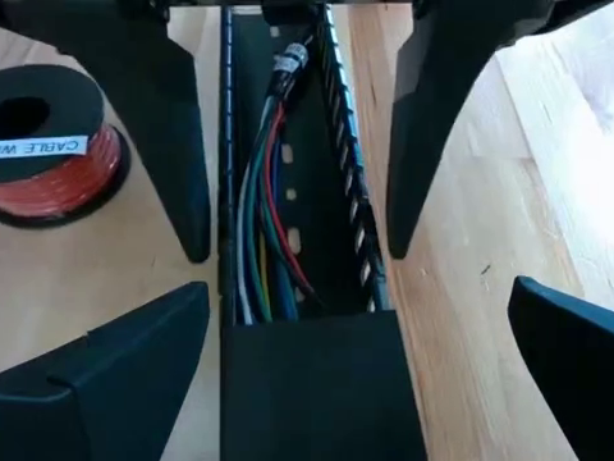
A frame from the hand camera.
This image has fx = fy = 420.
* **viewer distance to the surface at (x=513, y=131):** 8.5in
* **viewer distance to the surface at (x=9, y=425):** 1.9in
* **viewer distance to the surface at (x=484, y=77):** 9.4in
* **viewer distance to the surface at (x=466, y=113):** 8.8in
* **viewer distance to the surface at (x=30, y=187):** 6.5in
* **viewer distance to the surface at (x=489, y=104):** 8.9in
